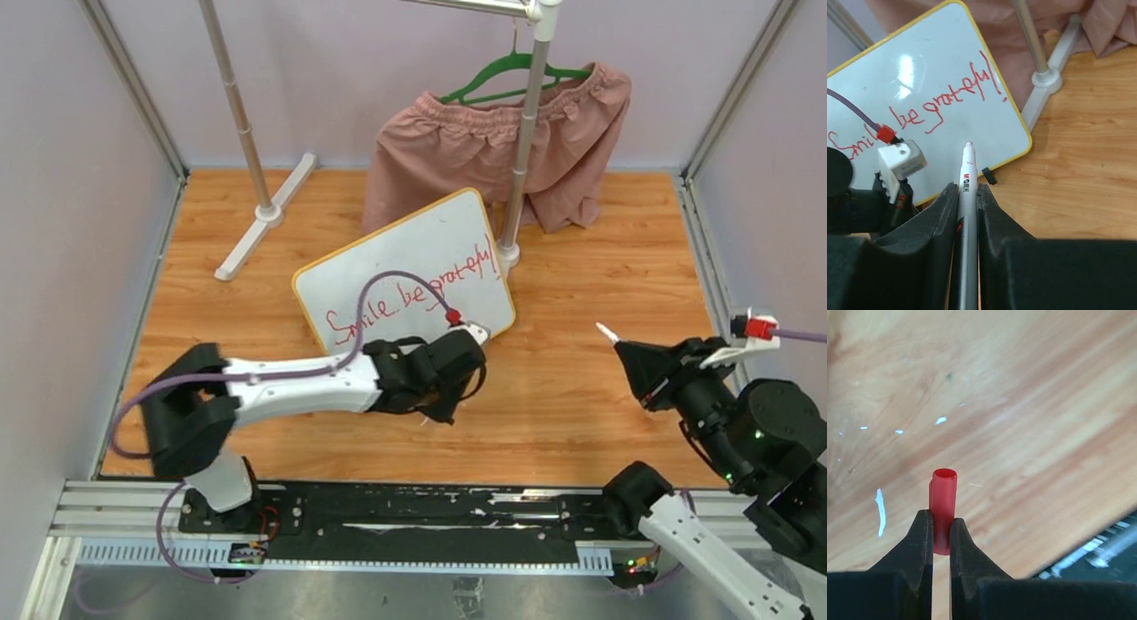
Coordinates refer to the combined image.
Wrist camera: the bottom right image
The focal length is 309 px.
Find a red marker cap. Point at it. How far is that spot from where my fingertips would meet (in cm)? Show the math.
Where the fingertips would meet: pixel (942, 522), depth: about 14.9 cm
Red marker cap: pixel (944, 494), depth: about 13.2 cm
Ahead = object depth - fingertip depth = 13.2 - 14.9 = -1.7 cm
Right of the fingertips: about 0.1 cm
Down from the fingertips: about -1.4 cm
Straight-line distance = sqrt(ahead^2 + right^2 + down^2) = sqrt((-1.7)^2 + 0.1^2 + (-1.4)^2) = 2.2 cm
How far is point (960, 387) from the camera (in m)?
0.18
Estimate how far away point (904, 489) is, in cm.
20.0
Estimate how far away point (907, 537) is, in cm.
10.8
